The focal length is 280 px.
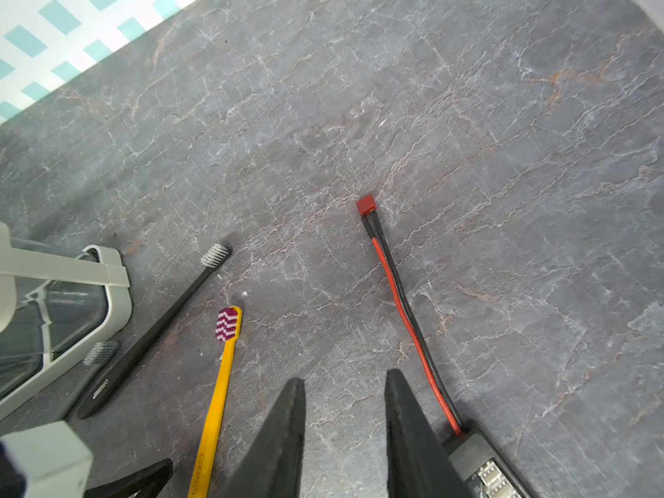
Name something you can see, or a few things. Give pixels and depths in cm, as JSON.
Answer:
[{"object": "holder", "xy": [47, 262], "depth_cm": 22.2}]

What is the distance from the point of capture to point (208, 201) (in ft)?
0.888

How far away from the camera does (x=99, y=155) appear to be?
33.6 centimetres

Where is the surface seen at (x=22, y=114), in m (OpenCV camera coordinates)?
(-0.449, -0.182, 0.412)

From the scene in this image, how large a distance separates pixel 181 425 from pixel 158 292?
10.7 centimetres

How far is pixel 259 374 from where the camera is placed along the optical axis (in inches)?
8.48

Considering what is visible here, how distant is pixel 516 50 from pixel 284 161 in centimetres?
20.9

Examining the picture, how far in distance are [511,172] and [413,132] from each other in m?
0.078

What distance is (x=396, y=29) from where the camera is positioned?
0.254m

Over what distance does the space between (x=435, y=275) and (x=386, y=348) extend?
0.058 metres

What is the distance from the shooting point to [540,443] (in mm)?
157

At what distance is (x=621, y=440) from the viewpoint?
0.485 feet

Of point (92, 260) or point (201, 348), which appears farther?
point (92, 260)

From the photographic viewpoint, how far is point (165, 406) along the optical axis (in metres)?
0.233

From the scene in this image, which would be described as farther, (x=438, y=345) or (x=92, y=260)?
(x=92, y=260)

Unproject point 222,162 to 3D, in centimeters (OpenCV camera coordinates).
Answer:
(-10.8, -8.0, 27.7)

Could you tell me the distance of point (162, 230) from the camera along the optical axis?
0.279 metres

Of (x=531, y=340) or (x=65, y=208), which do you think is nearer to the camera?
(x=531, y=340)
